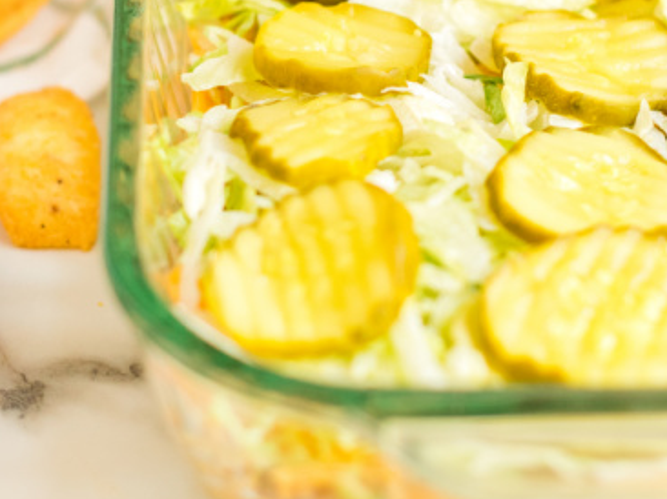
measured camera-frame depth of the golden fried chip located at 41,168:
35 centimetres
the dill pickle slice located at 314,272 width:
3 centimetres
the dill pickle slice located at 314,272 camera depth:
29 centimetres
